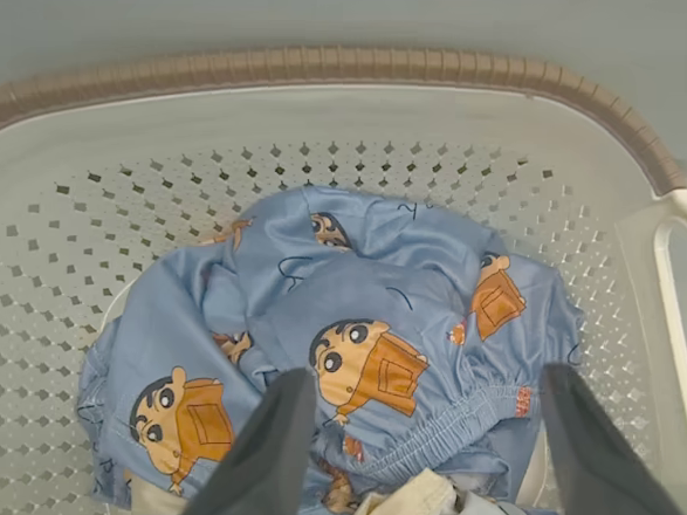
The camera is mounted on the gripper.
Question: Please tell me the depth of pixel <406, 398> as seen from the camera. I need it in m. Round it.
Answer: 0.22 m

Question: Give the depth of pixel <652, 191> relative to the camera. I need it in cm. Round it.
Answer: 21 cm

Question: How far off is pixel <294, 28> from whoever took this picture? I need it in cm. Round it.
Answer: 21 cm

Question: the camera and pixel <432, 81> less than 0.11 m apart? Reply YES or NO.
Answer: NO

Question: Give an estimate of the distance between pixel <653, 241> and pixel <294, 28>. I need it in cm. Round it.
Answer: 15 cm

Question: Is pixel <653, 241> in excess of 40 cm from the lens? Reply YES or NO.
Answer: NO

